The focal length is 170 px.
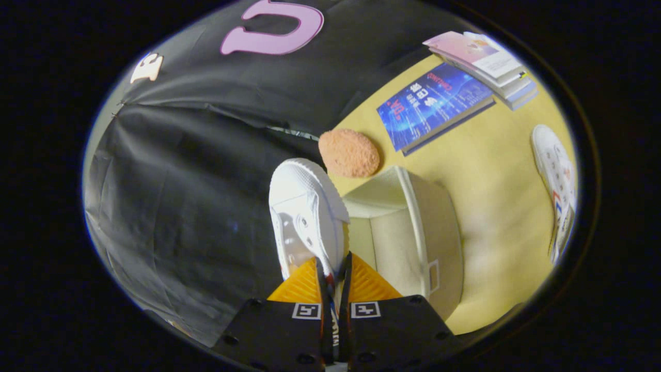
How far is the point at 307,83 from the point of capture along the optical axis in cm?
48.4

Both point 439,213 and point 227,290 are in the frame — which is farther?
point 227,290

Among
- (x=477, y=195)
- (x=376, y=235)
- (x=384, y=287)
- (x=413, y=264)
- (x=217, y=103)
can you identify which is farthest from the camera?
(x=217, y=103)

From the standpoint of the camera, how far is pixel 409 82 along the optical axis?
1.124 feet

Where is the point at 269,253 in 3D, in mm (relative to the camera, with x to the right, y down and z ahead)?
(-220, 237, 507)

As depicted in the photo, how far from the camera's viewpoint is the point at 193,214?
394 mm

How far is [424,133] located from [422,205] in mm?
203

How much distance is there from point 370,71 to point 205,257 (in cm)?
89.4

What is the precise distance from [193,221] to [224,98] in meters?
0.54

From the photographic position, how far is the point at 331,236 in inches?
4.41

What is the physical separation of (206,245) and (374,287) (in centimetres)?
53.1

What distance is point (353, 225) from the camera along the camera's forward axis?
343mm

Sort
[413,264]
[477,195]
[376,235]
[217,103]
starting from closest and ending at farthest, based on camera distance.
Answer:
[477,195] → [413,264] → [376,235] → [217,103]

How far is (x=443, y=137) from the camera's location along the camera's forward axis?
268 millimetres

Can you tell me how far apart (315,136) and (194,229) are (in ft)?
2.18

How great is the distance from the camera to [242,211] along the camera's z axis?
49.9 cm

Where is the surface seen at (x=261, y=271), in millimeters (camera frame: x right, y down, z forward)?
(-242, 297, 464)

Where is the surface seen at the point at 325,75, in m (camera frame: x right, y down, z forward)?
(-0.032, -0.471, 0.458)

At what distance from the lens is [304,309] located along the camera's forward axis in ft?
0.20

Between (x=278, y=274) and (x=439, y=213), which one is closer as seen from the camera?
(x=439, y=213)

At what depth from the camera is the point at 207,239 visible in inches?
15.63

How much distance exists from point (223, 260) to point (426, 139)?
657mm

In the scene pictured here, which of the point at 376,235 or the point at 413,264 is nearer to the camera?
the point at 413,264
